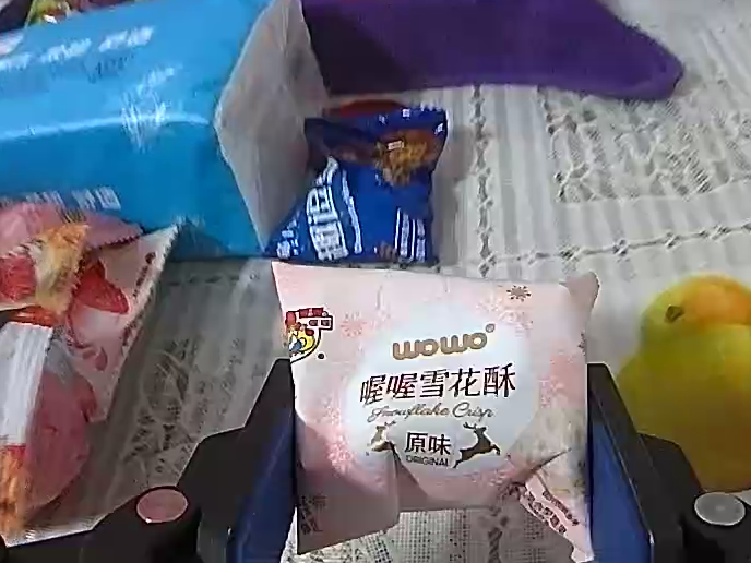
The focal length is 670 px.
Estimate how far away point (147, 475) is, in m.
0.15
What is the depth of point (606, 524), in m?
0.09
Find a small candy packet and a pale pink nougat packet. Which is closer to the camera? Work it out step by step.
Small candy packet: at (370, 201), depth ~ 19.5 cm
Pale pink nougat packet: at (437, 393), depth ~ 9.7 cm
Depths: 9.7 < 19.5
Closer: pale pink nougat packet
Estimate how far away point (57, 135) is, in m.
0.18
